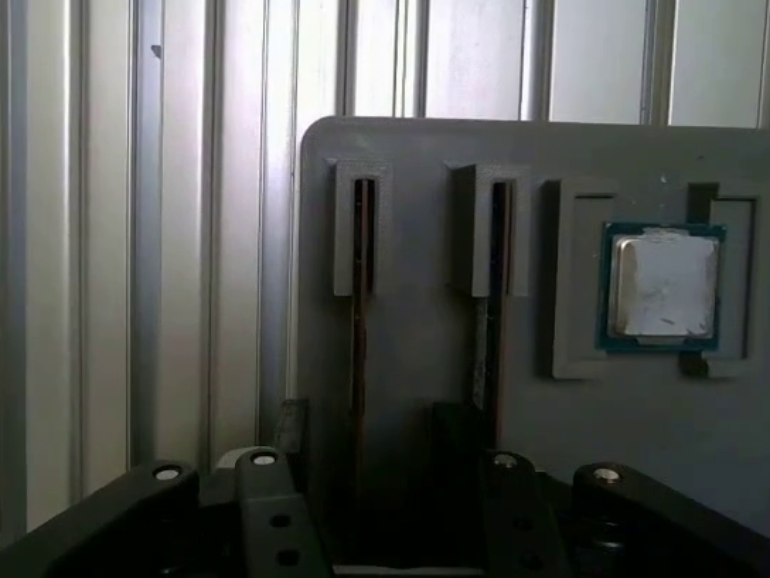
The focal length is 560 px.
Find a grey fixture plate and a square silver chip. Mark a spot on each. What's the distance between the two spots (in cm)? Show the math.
Grey fixture plate: pixel (697, 422), depth ≈ 17.3 cm
Square silver chip: pixel (663, 295), depth ≈ 15.8 cm
Offset across the image ≈ 4.6 cm
Depth offset = 17.3 − 15.8 = 1.5 cm
Total distance = √(offset across the image² + depth offset²) = √(4.6² + 1.5²) = 4.8 cm
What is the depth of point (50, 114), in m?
0.164
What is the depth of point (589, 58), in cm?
17.2
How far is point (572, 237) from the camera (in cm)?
15.9
